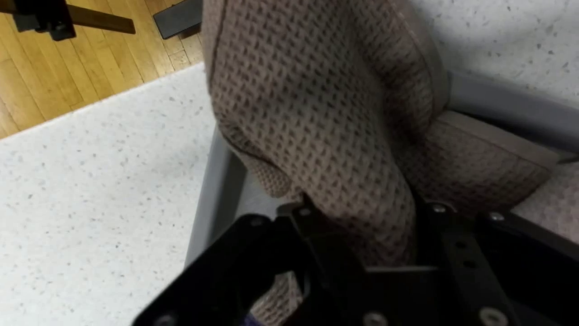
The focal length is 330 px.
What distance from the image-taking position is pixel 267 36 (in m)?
0.13

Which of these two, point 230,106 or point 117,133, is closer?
point 230,106

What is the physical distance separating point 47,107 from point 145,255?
124.3 cm

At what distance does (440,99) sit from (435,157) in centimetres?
2.8

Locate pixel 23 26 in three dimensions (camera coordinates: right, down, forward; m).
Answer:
(-0.230, -0.114, 0.283)

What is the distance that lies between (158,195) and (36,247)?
106 mm

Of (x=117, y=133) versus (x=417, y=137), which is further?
(x=117, y=133)

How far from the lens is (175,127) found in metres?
0.20

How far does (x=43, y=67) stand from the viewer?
1.13 metres

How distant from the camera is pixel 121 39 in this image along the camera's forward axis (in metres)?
1.07

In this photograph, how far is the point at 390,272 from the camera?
0.09 meters

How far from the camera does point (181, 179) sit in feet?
0.67

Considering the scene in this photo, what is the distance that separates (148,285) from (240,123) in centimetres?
16.3

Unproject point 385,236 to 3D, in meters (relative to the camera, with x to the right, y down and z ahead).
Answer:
(0.034, 0.028, 0.121)

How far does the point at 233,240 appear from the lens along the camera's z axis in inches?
4.27

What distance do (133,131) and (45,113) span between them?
1.26 m

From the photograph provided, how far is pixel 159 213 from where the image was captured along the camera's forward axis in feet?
0.70

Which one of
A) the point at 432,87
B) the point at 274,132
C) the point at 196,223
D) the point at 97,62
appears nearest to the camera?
the point at 274,132

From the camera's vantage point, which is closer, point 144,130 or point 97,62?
point 144,130

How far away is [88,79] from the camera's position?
1125 mm

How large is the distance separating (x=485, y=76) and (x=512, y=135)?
35 millimetres

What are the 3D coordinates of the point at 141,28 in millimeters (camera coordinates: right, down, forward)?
(-484, -419, 1058)

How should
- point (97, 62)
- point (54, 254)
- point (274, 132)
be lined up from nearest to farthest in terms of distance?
point (274, 132)
point (54, 254)
point (97, 62)
